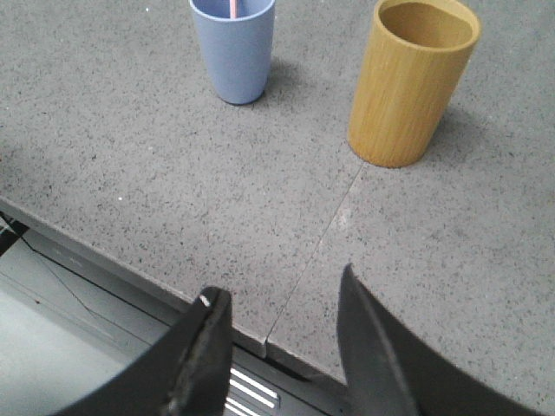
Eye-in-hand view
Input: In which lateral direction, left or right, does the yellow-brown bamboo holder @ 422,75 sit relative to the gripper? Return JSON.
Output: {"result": "right"}
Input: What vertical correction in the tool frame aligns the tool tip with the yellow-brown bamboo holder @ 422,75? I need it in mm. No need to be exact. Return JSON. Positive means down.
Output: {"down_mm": -44}
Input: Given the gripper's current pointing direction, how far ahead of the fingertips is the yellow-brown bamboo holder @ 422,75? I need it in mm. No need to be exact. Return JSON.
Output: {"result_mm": 236}
